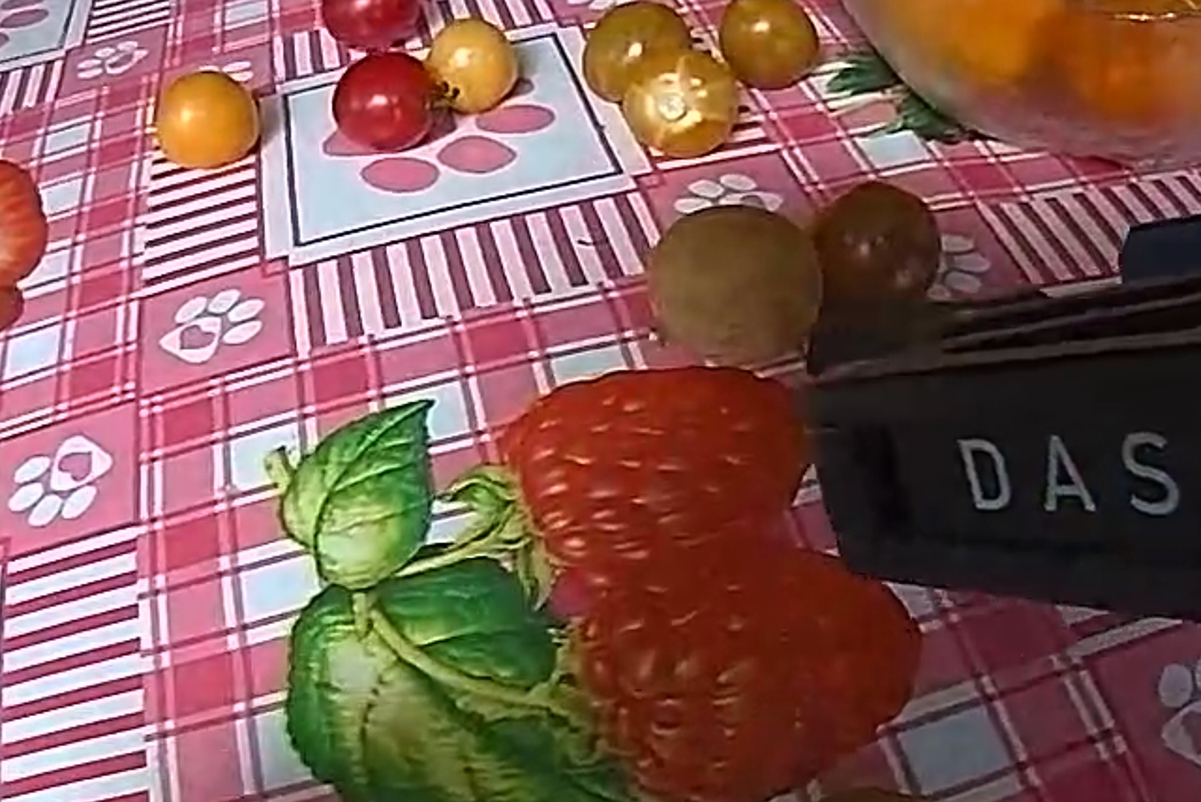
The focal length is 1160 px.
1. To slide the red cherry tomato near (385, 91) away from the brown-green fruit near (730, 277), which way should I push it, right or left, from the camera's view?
Left.
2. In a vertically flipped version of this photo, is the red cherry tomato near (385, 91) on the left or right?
Left.
